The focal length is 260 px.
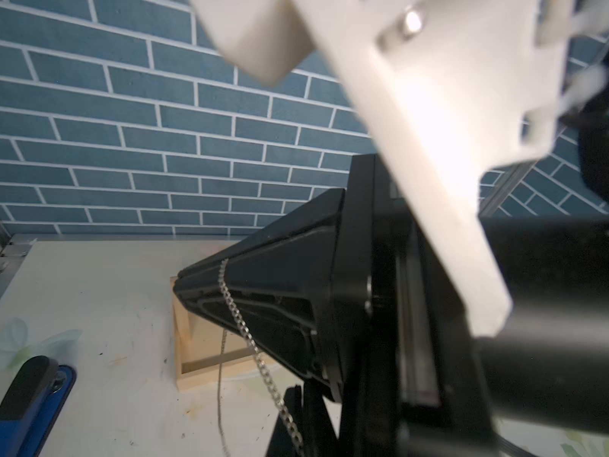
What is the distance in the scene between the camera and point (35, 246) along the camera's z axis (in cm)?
47.1

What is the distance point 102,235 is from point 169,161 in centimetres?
20.9

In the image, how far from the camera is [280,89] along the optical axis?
45.8 centimetres

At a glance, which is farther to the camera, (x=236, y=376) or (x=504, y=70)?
(x=236, y=376)

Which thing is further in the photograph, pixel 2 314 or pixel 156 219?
pixel 156 219

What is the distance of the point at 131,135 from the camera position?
0.423 meters

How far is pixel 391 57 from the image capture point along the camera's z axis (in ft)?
0.148

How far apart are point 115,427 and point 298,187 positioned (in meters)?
0.497

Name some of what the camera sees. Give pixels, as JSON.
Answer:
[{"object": "necklace", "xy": [239, 322]}]

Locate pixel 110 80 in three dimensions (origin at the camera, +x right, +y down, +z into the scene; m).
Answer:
(-0.276, -0.196, 0.375)

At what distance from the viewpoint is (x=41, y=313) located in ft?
1.273

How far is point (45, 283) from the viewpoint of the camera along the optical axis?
0.424 metres

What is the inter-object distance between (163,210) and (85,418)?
13.27 inches

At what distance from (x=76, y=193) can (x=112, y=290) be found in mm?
171

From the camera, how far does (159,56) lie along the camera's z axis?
0.376m

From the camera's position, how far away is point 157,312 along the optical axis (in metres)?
0.436

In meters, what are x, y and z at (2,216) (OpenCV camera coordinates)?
(-0.512, -0.019, 0.429)

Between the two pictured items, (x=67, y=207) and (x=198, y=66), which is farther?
(x=67, y=207)
